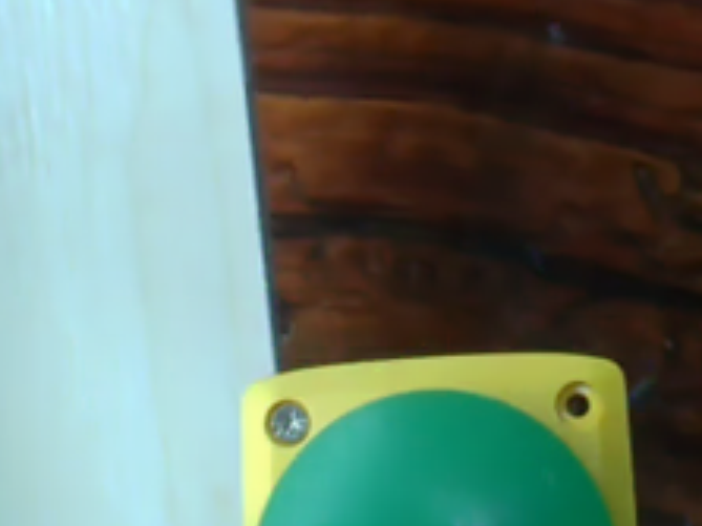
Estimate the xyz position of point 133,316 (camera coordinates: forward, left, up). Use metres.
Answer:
(0.367, 0.055, -0.013)

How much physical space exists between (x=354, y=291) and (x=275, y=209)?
0.162 feet

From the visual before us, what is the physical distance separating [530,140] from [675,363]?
116 millimetres

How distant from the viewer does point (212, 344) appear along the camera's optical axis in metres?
0.365

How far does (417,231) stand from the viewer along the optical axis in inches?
24.25

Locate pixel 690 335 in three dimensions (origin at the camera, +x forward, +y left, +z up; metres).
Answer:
(0.608, -0.147, -0.032)

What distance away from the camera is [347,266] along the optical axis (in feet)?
2.043

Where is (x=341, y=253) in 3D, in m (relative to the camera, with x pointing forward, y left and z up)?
(0.622, 0.004, 0.004)

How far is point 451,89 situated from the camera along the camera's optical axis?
23.76 inches

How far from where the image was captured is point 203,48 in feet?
1.146

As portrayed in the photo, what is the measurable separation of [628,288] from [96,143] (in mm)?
312

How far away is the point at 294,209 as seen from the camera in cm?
62.2

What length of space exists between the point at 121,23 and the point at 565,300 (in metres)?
0.310

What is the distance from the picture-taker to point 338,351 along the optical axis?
63.0 centimetres

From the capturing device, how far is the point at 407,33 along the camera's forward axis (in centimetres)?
60.2

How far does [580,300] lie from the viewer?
2.006 feet
